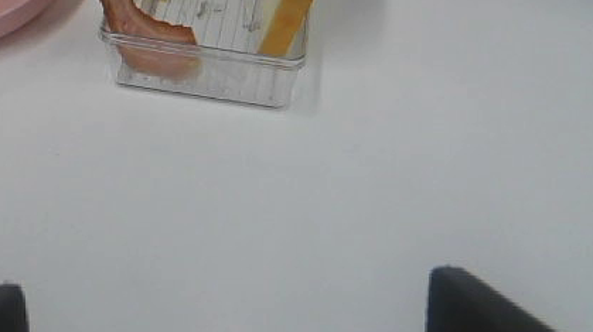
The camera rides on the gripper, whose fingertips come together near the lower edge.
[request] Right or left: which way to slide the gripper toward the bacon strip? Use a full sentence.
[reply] From the hand's current position, the bacon strip is to the left.
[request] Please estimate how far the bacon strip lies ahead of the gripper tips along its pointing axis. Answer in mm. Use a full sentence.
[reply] In the pointing direction, the distance still to close between the jaws and the bacon strip is 351mm.
